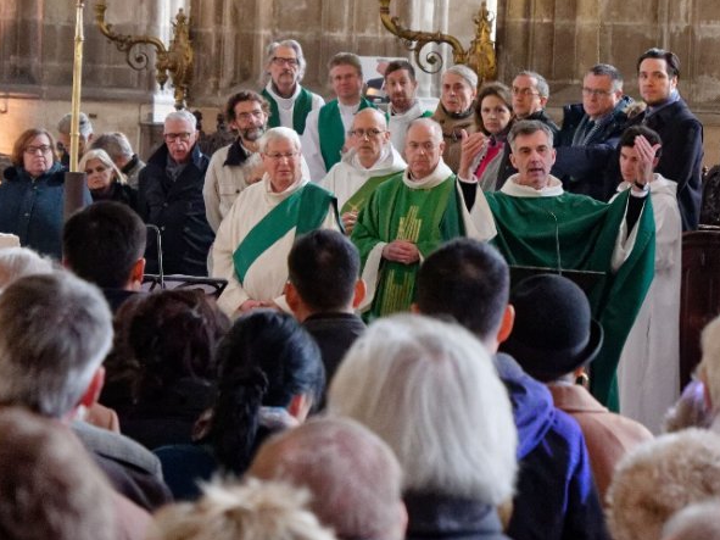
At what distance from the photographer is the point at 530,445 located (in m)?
8.68

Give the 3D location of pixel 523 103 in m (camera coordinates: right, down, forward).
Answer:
(0.85, -0.87, 20.29)

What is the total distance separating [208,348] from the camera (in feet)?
30.5

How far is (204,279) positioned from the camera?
17000 millimetres

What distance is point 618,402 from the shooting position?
16380 millimetres

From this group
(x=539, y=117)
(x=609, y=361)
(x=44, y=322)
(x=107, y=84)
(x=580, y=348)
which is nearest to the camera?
(x=44, y=322)

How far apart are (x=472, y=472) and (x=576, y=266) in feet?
30.6

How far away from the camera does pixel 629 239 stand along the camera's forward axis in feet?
53.3

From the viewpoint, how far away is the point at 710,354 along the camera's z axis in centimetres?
867

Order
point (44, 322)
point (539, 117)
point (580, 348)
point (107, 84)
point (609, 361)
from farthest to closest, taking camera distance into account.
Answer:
point (107, 84)
point (539, 117)
point (609, 361)
point (580, 348)
point (44, 322)

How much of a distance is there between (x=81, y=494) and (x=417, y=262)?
34.9 ft

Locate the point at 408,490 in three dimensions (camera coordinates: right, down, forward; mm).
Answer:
(86, 391, 6888)

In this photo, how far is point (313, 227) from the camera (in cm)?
1570

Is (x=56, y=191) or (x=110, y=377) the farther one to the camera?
(x=56, y=191)

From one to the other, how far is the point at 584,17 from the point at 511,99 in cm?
973

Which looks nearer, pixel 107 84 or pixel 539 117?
pixel 539 117

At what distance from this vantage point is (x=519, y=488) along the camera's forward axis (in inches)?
340

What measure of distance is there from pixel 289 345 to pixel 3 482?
3869 mm

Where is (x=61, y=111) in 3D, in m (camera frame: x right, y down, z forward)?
(-2.61, -1.39, 33.90)

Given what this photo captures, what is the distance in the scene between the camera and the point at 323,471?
5.86 meters

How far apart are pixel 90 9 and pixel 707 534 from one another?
27.8 m

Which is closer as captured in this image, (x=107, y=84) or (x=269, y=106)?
(x=269, y=106)

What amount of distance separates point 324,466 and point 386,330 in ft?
4.57
